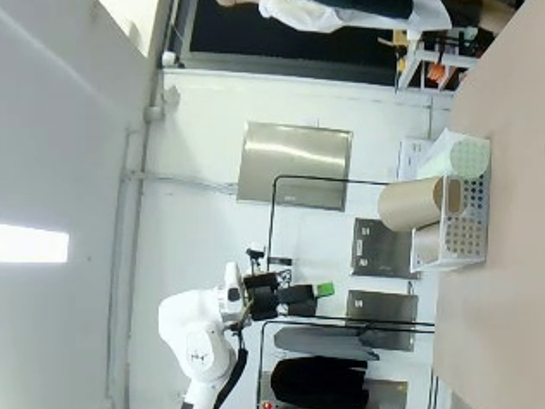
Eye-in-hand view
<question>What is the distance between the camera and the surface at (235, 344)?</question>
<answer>119.5 cm</answer>
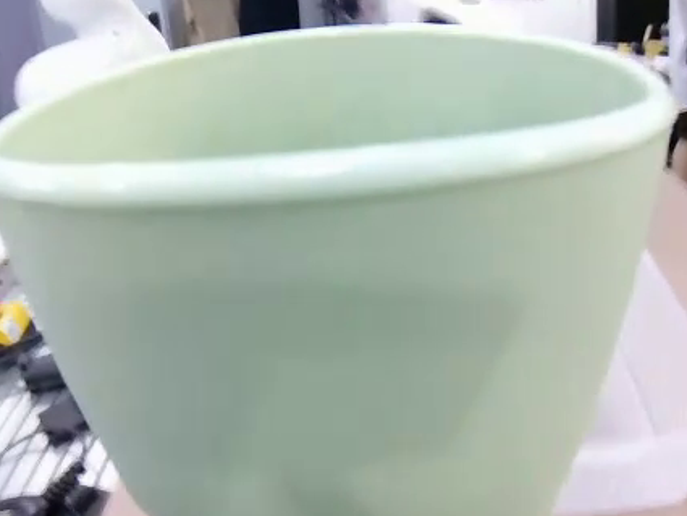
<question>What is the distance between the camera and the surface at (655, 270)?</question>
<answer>36.9 cm</answer>
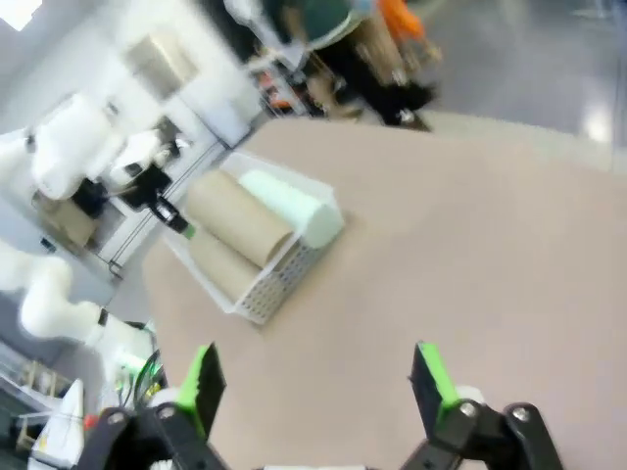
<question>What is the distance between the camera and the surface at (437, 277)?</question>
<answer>36.6 cm</answer>
